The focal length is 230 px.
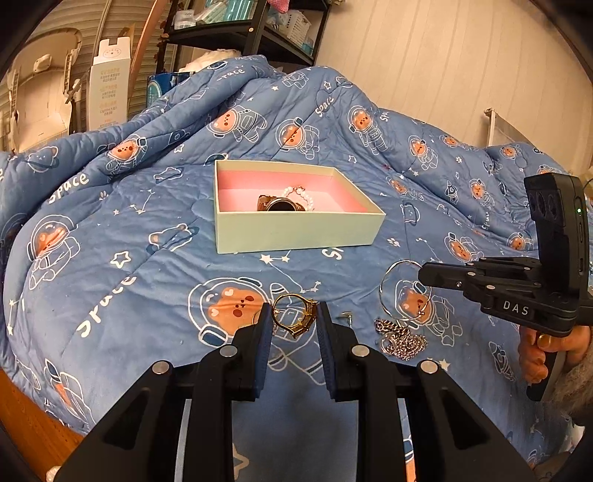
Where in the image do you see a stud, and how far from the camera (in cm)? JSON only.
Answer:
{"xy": [347, 316], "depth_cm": 19.5}

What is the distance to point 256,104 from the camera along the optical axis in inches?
14.75

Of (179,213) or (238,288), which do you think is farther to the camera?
(179,213)

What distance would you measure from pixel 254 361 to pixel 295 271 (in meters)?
0.152

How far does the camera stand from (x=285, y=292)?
0.201 meters

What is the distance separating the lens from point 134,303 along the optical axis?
14.4cm

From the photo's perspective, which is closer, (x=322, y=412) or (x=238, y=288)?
(x=322, y=412)

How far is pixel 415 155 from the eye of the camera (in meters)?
0.521

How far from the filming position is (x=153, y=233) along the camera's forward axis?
0.705 feet

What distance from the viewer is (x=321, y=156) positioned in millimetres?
476

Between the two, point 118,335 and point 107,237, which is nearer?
point 118,335

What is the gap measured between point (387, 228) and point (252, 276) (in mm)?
242

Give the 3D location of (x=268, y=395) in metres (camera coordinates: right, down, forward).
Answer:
(-0.018, 0.092, 0.123)

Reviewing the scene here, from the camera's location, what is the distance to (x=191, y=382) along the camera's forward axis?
0.065 meters

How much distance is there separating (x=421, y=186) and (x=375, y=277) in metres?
0.456

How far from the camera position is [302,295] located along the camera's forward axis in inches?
7.97

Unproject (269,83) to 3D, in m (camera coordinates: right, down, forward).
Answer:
(-0.061, -0.378, 0.416)

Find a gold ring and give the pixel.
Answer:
(295,315)

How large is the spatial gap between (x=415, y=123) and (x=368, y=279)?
0.596 metres

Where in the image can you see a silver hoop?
[405, 291]
